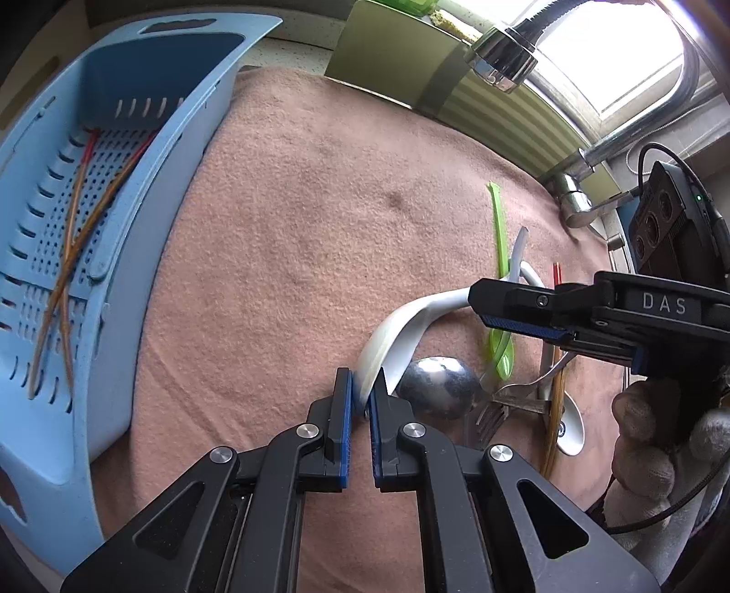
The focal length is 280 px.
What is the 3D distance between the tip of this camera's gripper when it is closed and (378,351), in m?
0.020

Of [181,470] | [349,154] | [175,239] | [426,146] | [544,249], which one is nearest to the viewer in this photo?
[181,470]

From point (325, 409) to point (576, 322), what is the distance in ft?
0.348

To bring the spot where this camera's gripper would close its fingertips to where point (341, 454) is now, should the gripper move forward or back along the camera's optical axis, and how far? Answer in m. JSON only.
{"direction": "back", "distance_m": 0.058}

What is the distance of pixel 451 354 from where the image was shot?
0.521 ft

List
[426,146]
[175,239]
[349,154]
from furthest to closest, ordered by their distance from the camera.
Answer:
1. [426,146]
2. [349,154]
3. [175,239]

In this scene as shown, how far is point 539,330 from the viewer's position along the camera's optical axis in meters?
0.113

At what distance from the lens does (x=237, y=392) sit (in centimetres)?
11.7

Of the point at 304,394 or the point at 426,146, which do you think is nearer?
the point at 304,394

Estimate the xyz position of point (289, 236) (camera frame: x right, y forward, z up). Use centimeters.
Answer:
(-3.8, 14.5, 3.6)

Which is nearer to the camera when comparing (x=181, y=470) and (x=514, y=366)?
(x=181, y=470)

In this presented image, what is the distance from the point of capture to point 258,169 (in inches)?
5.88

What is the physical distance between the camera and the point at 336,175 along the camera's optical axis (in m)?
0.163

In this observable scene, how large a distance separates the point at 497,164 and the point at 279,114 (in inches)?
8.31

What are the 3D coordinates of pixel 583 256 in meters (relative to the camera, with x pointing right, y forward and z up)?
(0.280, 0.266, 0.059)

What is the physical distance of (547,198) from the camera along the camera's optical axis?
272mm

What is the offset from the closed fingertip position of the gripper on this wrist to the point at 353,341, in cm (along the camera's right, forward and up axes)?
(-0.3, 1.0, 1.5)

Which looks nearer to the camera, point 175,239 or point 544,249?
point 175,239

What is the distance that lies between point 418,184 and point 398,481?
180 mm

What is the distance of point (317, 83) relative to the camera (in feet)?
0.625

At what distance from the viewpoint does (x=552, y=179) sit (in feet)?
0.901

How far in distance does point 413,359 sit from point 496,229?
0.441ft

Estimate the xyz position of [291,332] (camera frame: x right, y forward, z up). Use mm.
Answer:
(-33, 132, -14)

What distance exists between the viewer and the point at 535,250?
0.730 feet

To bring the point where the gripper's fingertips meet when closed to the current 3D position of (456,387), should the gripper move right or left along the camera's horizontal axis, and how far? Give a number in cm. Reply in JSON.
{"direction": "right", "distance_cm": 5.3}

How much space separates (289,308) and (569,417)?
9.43 inches

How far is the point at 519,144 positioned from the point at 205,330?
15.78 inches
